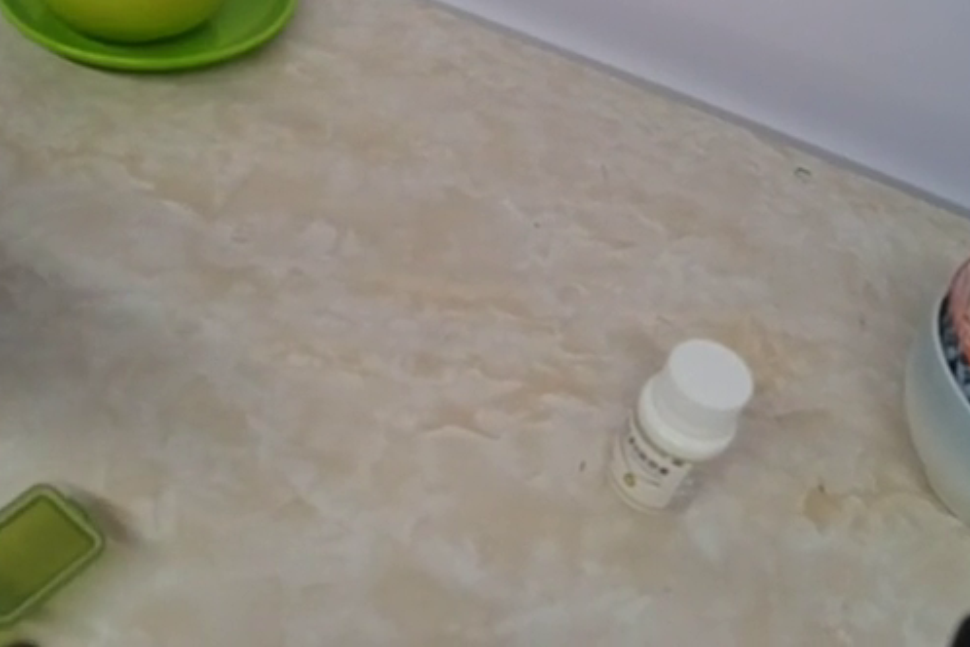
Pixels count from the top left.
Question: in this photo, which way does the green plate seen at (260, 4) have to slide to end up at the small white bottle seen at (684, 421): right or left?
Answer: right

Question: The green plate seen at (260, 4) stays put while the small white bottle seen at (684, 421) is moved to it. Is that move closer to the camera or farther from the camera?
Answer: farther

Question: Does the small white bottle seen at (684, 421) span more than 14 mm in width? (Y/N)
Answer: Y

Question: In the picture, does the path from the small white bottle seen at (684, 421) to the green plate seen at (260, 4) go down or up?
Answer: up

